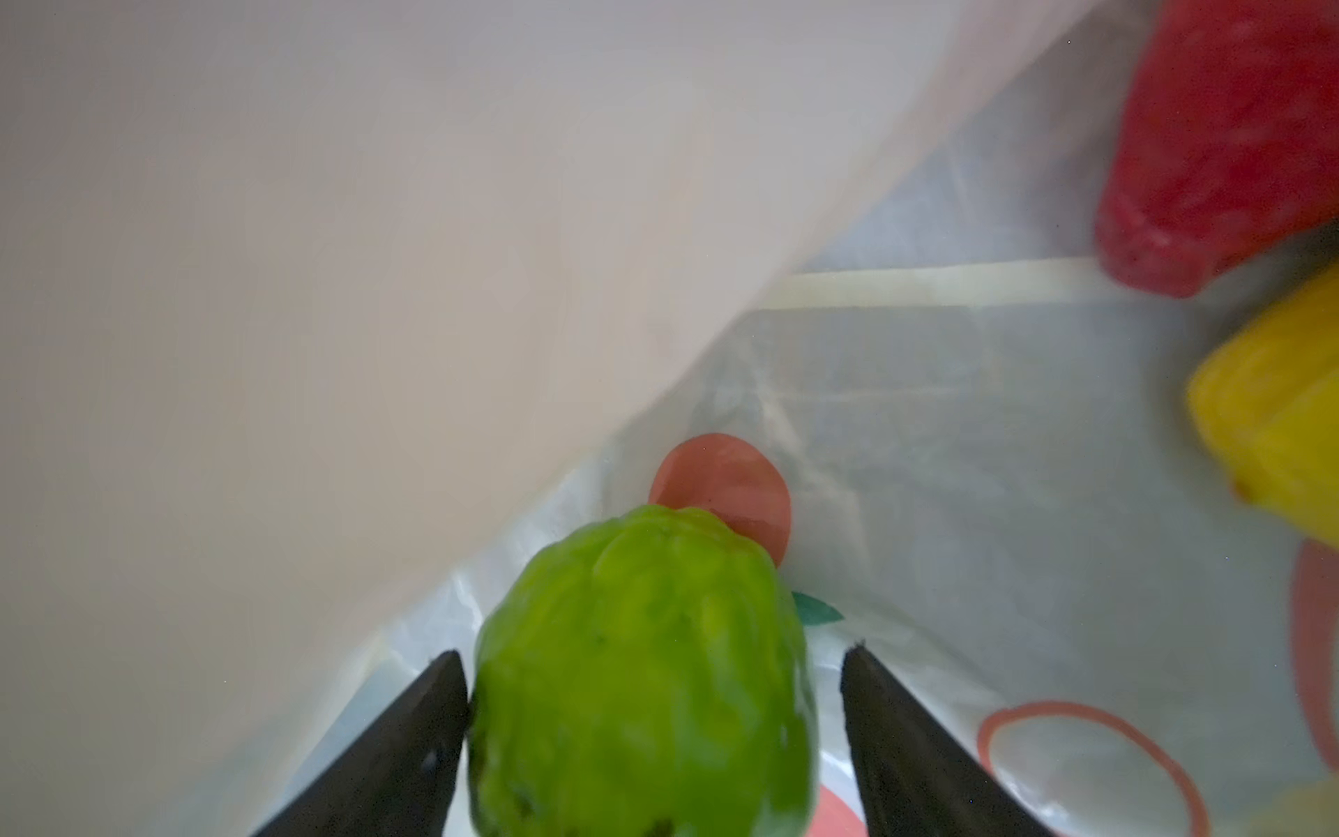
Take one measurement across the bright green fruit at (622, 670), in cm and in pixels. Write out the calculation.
Real span: about 6.3 cm
Opposite edges: (477, 670), (810, 670)
Span in the image = 810 - 477 = 333 px
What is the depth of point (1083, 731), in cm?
9.9
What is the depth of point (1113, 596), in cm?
9.5
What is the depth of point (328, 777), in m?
0.06
